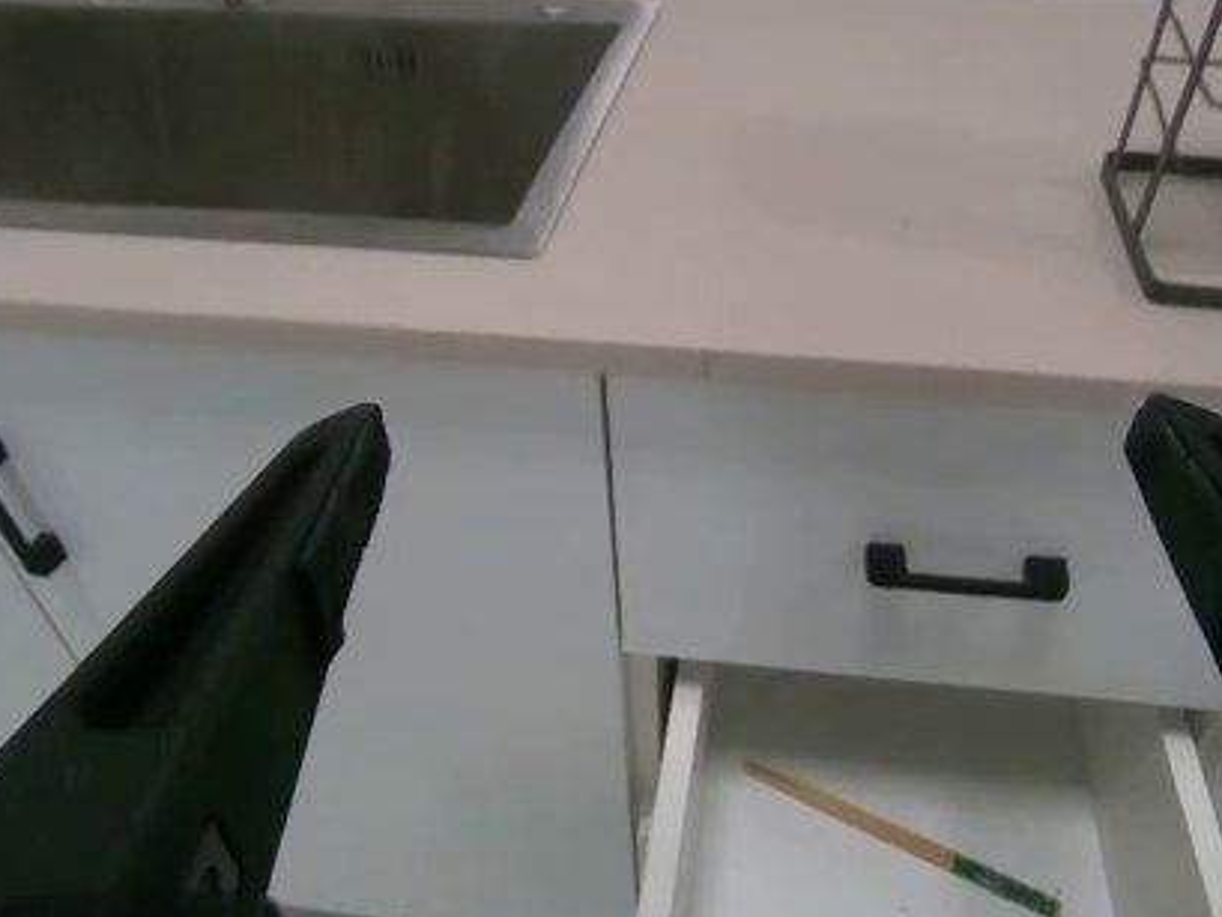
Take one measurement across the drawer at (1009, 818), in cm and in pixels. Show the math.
Physical size: about 32.4 cm
Edge pixels: (652, 818), (1214, 818)
Size in pixels = 1214 - 652 = 562 px
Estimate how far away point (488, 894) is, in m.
0.798
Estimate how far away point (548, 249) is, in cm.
48.3
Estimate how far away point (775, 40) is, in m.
0.746
